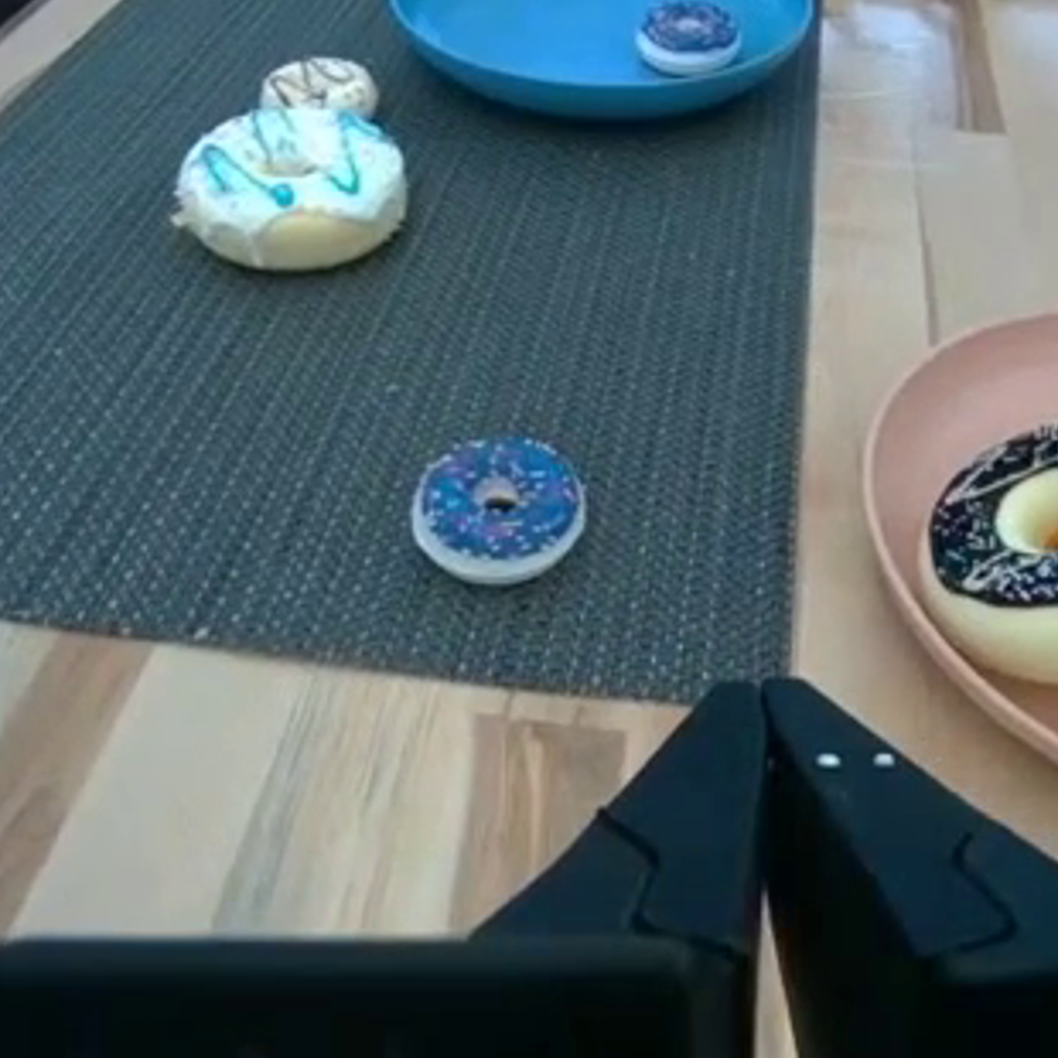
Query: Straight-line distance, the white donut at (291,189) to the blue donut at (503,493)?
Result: Best guess: 16.5 cm.
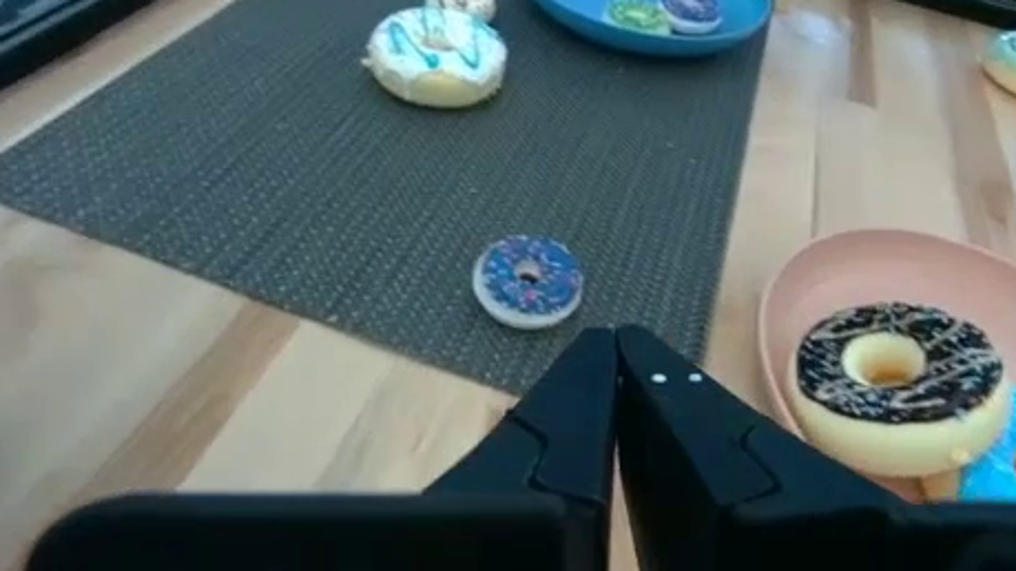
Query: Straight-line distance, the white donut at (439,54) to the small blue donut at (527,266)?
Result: Best guess: 16.5 cm.
